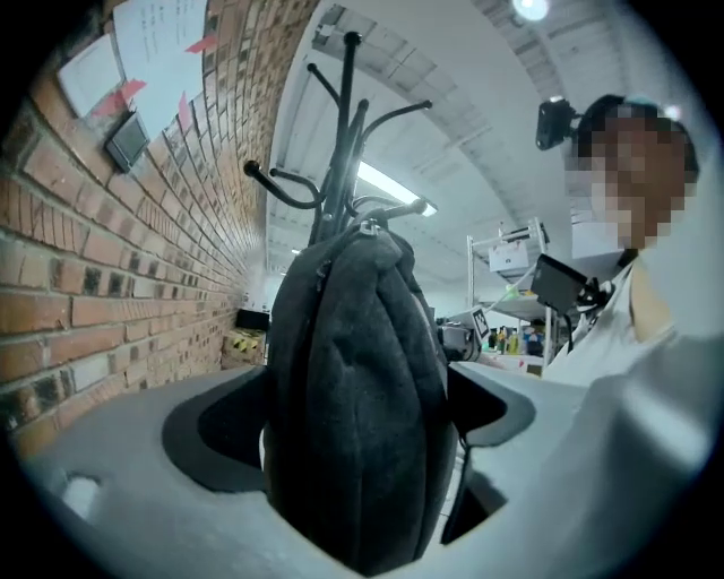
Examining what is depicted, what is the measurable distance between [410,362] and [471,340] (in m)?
0.241

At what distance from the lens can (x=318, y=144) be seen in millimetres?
1468

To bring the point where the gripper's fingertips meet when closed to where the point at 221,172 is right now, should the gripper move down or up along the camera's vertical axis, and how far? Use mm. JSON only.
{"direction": "up", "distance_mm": 552}

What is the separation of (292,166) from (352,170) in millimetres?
2221

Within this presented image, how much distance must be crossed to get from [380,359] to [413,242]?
3.578 metres

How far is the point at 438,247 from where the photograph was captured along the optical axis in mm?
3387

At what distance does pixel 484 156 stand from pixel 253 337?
2.968m

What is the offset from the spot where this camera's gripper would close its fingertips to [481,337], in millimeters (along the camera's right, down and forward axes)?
(204, 35, 152)

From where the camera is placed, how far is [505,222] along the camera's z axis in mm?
2086

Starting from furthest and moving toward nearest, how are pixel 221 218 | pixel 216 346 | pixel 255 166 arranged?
pixel 216 346 > pixel 221 218 > pixel 255 166

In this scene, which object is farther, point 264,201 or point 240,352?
point 264,201

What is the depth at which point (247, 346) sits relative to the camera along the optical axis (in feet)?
4.494

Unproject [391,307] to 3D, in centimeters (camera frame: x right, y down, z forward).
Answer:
(1.7, 1.1, 9.6)

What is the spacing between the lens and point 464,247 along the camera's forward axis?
10.476ft

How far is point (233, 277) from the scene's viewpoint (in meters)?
1.320

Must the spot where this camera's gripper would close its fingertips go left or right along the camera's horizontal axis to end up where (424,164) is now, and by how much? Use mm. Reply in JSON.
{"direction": "right", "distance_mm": 668}

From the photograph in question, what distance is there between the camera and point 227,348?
1272mm

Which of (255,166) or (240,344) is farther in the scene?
(240,344)

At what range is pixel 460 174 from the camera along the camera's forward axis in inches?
61.13

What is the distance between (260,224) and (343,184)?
91.33 inches

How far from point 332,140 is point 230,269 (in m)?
1.578

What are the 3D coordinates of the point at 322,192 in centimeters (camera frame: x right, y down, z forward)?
(-5.8, -14.0, 22.9)

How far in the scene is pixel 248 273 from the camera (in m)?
2.015

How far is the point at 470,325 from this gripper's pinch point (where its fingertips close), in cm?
24.3

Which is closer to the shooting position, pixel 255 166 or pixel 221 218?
pixel 255 166

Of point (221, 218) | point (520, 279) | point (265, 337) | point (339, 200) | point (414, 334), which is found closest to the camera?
point (414, 334)

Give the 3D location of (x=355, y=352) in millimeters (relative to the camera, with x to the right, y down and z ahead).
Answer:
(-4, 34, 86)
